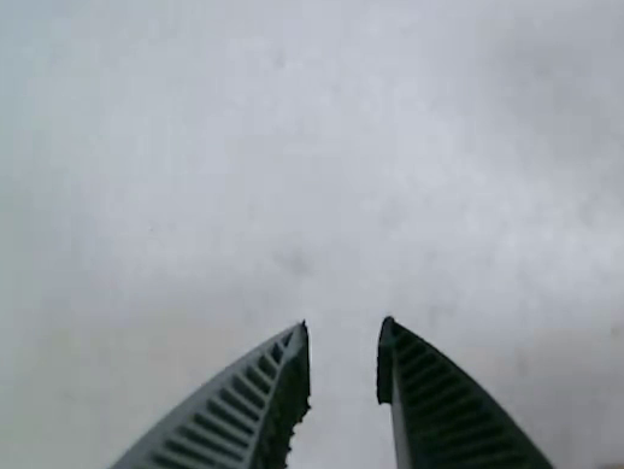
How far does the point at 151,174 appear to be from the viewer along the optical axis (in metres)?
0.223

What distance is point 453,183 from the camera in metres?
0.207

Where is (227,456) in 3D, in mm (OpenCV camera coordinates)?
(-13, 34, 86)

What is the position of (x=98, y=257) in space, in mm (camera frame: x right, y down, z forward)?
(-81, 9, 213)

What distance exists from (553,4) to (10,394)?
263 mm

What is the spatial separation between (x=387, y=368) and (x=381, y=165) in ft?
0.370

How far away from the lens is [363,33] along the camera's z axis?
0.773 feet

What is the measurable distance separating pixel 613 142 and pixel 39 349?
0.229 m

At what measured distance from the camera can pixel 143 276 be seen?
0.209m

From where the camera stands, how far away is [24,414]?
19.6 cm

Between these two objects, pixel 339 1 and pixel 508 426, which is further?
pixel 339 1

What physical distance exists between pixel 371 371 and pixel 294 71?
12.8cm

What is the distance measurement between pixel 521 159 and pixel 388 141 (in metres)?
0.052

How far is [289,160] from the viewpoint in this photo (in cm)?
21.8

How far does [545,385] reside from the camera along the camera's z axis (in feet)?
0.590

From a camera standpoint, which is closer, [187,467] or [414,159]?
[187,467]

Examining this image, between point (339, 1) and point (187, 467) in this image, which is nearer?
point (187, 467)

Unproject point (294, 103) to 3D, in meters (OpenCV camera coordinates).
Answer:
(-0.007, -0.055, 0.227)

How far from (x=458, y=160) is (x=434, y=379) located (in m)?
0.125

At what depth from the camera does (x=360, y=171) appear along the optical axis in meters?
0.213

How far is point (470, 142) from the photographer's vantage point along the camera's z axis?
21.2 cm
